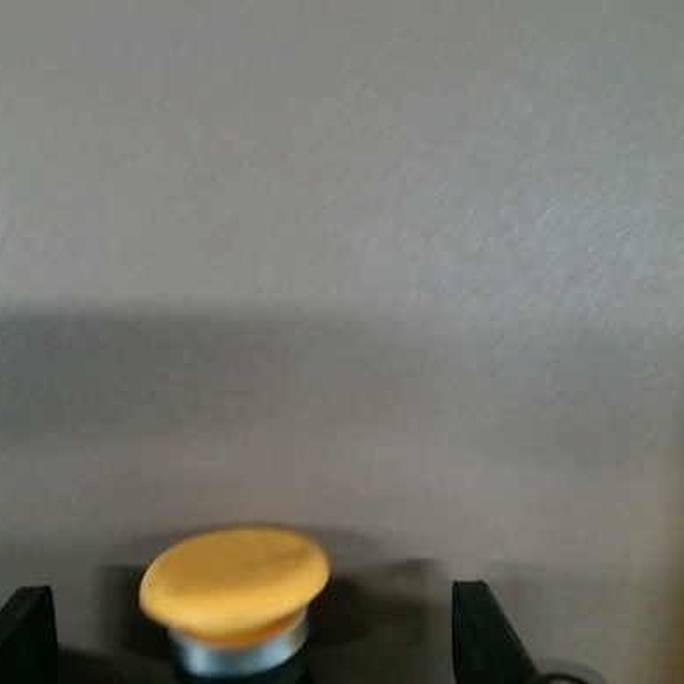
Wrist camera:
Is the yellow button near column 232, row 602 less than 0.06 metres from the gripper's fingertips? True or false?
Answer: true
